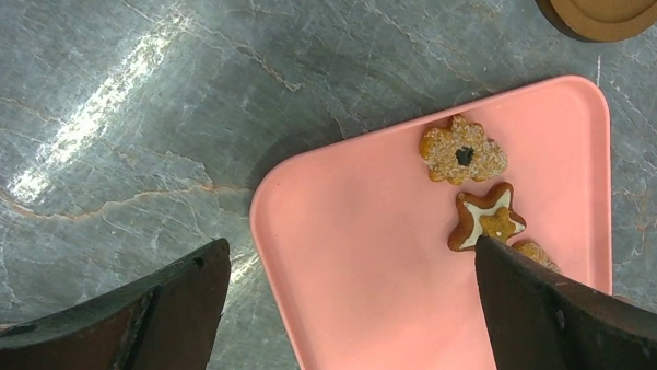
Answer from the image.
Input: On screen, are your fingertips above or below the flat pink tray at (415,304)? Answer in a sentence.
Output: The fingertips appear above the flat pink tray at (415,304) in the picture.
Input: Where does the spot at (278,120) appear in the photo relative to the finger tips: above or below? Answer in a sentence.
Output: In the photo, the spot at (278,120) is above the finger tips.
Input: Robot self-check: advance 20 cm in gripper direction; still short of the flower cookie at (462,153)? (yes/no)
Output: no
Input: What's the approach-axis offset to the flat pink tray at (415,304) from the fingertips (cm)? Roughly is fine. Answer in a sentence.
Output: That'd be 4 cm.
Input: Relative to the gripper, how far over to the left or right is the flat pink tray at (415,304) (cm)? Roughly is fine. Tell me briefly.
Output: Should be 4 cm to the right.
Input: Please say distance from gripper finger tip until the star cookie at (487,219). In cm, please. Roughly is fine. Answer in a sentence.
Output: That's about 13 cm.
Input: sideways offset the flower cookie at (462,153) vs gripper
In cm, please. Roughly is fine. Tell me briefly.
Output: From here, 6 cm to the right.
